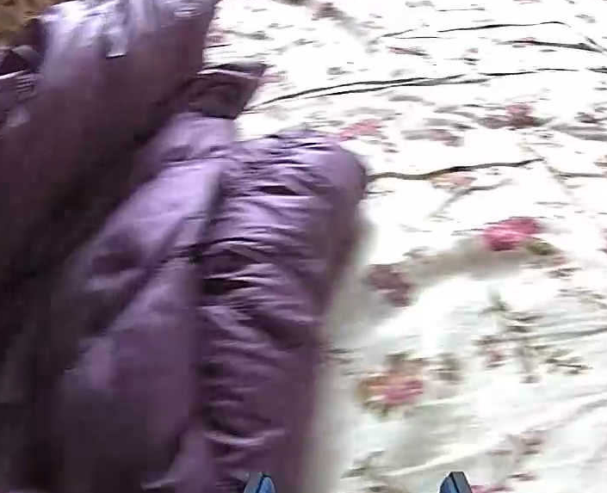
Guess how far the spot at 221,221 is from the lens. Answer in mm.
171
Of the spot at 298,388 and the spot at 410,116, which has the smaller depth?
spot at 298,388
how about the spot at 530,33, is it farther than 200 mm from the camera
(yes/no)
Yes
